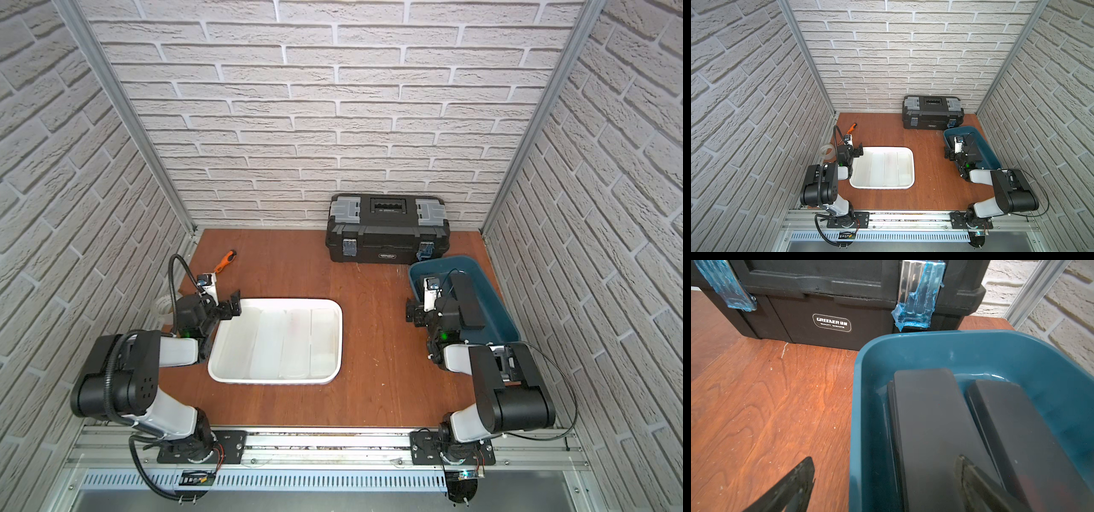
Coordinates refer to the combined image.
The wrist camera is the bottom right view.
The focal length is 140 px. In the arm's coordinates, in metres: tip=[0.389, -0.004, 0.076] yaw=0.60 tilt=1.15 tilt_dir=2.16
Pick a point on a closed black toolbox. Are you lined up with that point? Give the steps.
Closed black toolbox: pixel (830, 303)
Where the gripper would land if it went straight down: (883, 478)
Offset right in the image ≈ -0.077 m
Offset up in the image ≈ 0.173 m
Image right, in the arm's axes = (cos(yaw), sin(yaw)) = (cos(0.60), sin(0.60)) = (0.825, 0.565)
Image up, in the arm's axes = (-sin(yaw), cos(yaw)) = (-0.565, 0.825)
Move = offset right · image right + offset up · image up = -0.077 · (0.825, 0.565) + 0.173 · (-0.565, 0.825) = (-0.161, 0.099) m
New position = tip + move = (0.389, -0.004) + (-0.161, 0.099) = (0.228, 0.095) m
Distance to move = √((-0.161)² + 0.099²) = 0.189 m
Lined up (within 0.02 m)? 0.189 ≥ 0.02, so no
